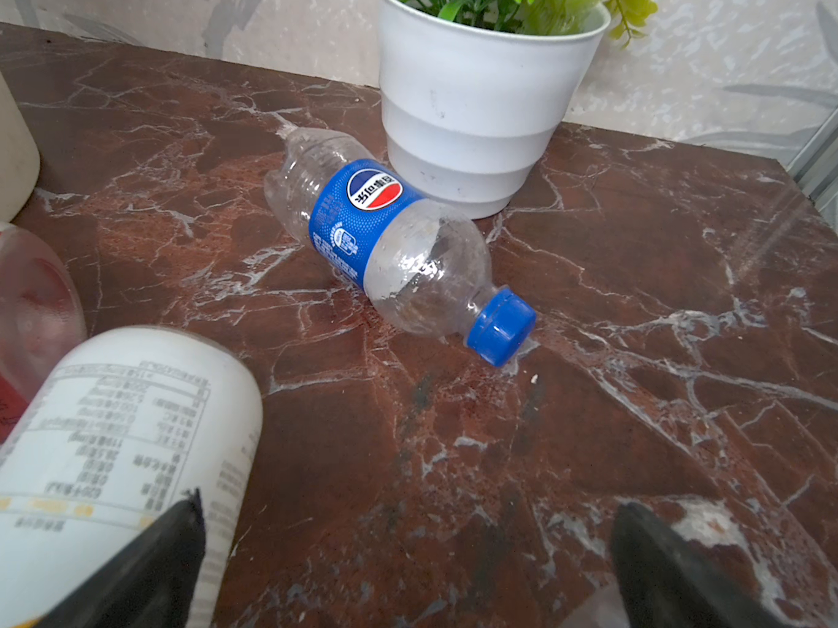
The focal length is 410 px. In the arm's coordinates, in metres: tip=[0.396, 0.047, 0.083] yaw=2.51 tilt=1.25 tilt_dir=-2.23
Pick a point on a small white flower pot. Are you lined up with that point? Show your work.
Small white flower pot: pixel (465, 124)
Spot straight below the gripper: (379, 593)
Gap right in the image: about 0.037 m
Gap up in the image: about 0.180 m
Image right, in the arm's axes = (cos(yaw), sin(yaw)) = (cos(2.51), sin(2.51)) = (-0.807, 0.590)
Image up, in the arm's axes = (-sin(yaw), cos(yaw)) = (-0.590, -0.807)
Move = gap right * image right + gap up * image up = 0.037 * (-0.807, 0.590) + 0.180 * (-0.590, -0.807) = (-0.136, -0.123) m
Goal = tip + move = (0.396, 0.047) + (-0.136, -0.123) = (0.260, -0.076) m
Distance to move = sqrt((-0.136)^2 + (-0.123)^2) = 0.183 m
Lined up (within 0.02 m)? 0.183 >= 0.02, so no
